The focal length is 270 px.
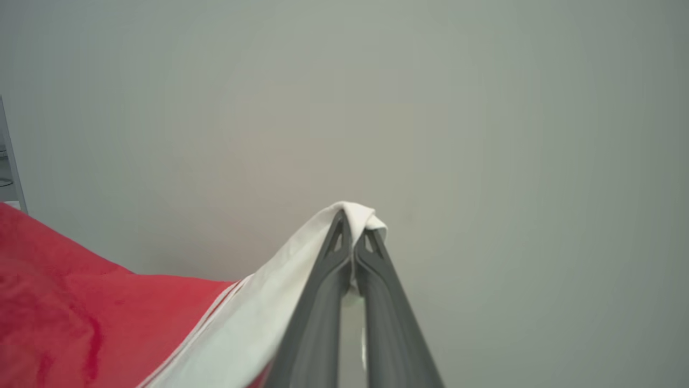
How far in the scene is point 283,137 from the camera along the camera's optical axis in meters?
0.338

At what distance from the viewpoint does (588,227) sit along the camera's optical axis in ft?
0.864

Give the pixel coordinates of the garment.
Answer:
(65, 302)

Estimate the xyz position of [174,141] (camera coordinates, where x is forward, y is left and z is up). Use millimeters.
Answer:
(390, 250, 76)

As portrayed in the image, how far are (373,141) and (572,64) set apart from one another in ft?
0.667

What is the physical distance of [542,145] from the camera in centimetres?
26.0

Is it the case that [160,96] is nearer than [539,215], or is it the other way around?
[539,215]

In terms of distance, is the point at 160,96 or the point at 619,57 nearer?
the point at 619,57

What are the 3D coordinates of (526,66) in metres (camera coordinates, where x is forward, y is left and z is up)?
(0.252, -0.179, 0.123)

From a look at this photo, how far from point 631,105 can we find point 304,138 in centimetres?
33.2

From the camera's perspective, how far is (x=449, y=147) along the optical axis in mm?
285

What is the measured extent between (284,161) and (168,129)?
0.635 feet

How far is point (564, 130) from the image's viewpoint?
0.253 meters

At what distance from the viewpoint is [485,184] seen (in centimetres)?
28.3

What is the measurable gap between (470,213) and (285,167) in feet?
0.764

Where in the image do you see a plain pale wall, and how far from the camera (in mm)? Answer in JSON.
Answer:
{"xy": [484, 108], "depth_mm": 269}

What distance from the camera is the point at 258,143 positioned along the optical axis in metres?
0.354

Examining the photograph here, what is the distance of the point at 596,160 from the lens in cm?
24.9
